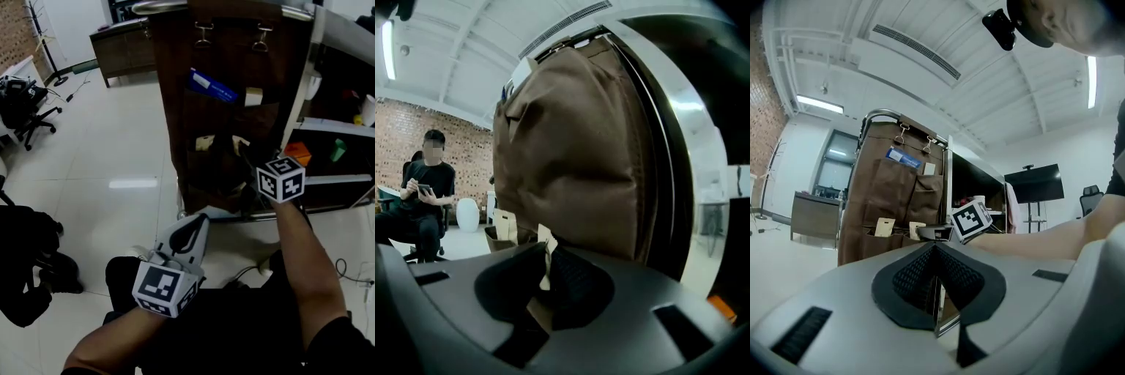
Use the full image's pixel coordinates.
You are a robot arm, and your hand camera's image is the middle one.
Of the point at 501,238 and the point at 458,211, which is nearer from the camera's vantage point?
the point at 501,238

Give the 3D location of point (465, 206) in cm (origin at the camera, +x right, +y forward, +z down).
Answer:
(-185.8, 164.3, 37.1)

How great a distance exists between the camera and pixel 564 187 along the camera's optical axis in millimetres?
88

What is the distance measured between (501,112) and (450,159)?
2.76 metres

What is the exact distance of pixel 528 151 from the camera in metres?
0.09

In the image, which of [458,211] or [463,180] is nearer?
[458,211]

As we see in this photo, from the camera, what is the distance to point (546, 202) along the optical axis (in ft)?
0.37

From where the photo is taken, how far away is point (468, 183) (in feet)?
6.41

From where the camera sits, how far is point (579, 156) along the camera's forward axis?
0.232 feet

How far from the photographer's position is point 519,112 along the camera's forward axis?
0.08 meters

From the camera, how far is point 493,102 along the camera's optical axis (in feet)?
5.81

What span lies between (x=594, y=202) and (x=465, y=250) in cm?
185.4

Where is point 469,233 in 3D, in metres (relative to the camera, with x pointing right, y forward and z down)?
(-1.727, 1.555, 0.879)

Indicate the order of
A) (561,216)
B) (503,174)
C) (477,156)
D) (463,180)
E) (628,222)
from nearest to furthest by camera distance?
(628,222)
(561,216)
(503,174)
(463,180)
(477,156)

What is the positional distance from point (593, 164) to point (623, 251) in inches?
2.65

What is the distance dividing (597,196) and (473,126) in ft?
10.46

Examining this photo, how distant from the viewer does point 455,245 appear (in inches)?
42.58

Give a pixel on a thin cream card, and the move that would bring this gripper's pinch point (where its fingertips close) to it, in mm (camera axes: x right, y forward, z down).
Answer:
(547, 239), offset (5, 3, 3)
